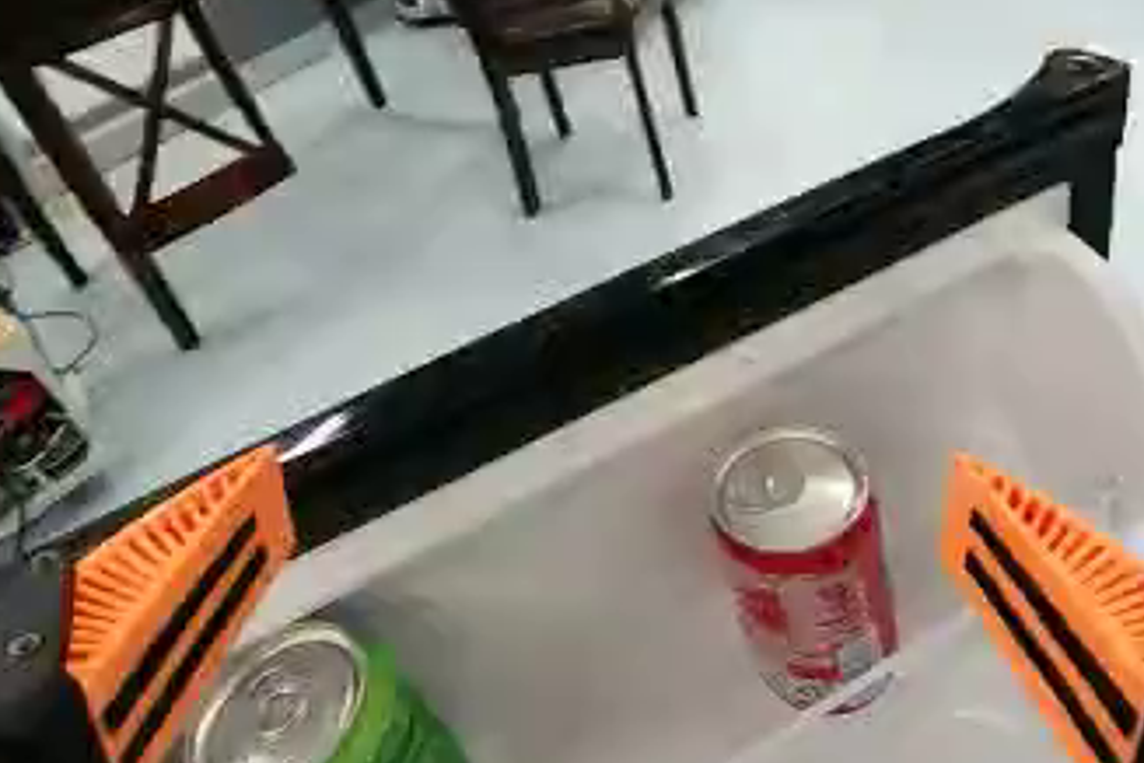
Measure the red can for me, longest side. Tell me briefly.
From one end to the other, the red can is roughly 9.6 centimeters.

